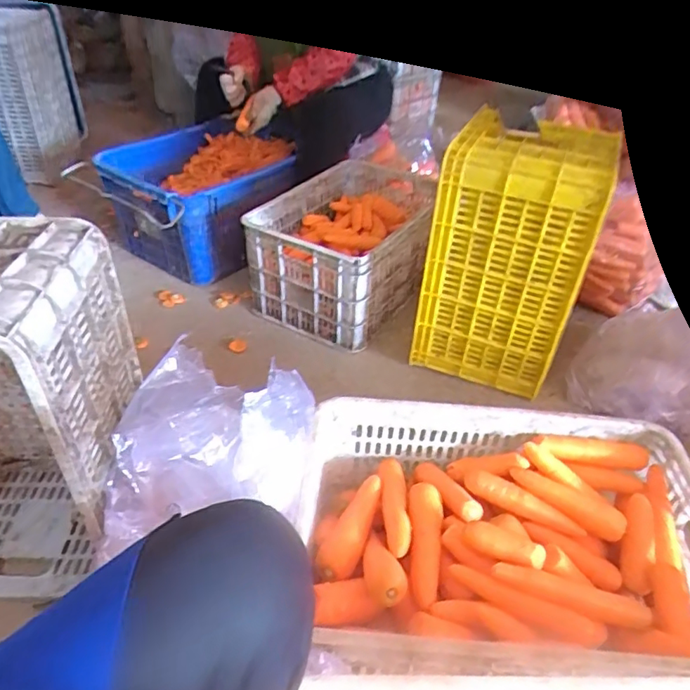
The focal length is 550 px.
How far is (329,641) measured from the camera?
549 millimetres

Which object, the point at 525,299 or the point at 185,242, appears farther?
the point at 185,242

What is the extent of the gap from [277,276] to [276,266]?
0.027 metres

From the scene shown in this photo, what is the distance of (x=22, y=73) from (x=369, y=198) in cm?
165.4

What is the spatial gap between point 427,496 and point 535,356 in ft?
1.785

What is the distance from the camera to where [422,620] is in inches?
25.10

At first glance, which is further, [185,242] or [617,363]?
[185,242]

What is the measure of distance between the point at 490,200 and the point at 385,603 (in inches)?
28.30

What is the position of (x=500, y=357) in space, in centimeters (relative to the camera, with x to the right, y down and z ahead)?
(34.1, 2.9, 120.6)

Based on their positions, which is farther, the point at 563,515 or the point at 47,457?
the point at 47,457

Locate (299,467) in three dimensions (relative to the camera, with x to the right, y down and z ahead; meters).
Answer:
(-0.056, 0.150, 0.674)

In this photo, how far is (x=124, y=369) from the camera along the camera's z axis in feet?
2.862

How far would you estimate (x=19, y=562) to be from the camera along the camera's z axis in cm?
88.6

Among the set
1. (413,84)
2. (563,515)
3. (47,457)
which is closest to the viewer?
(563,515)

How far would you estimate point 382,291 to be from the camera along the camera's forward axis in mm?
1350

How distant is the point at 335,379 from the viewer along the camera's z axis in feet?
4.356

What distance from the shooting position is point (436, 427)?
2.759 ft

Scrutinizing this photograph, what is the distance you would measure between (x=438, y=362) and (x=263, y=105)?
0.860 metres

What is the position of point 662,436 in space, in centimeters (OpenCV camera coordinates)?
(45.9, 13.2, 79.4)

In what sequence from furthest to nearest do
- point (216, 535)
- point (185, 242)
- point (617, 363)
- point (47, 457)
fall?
point (185, 242)
point (617, 363)
point (47, 457)
point (216, 535)

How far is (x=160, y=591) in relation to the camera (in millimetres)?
372

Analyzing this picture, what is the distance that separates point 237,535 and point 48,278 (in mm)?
444

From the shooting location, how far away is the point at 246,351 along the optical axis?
140.4 centimetres
